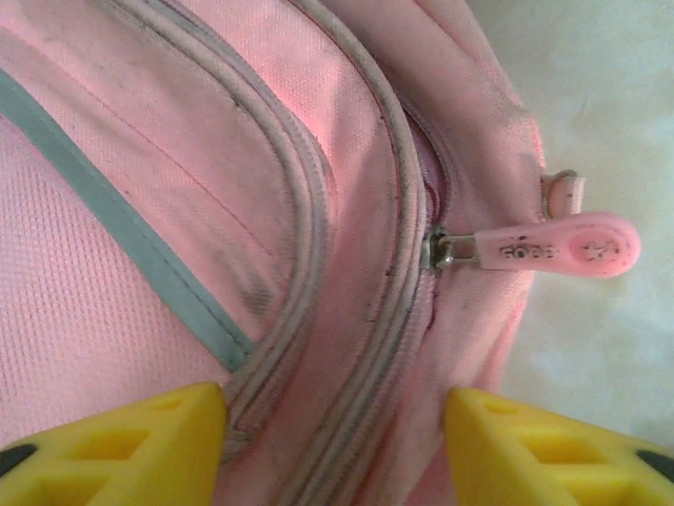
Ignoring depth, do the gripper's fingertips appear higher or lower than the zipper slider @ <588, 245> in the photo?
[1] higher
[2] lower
[2] lower
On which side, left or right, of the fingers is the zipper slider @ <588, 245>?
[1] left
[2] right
[2] right
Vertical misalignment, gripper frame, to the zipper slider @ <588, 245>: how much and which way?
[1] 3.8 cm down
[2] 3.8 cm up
[2] 3.8 cm up
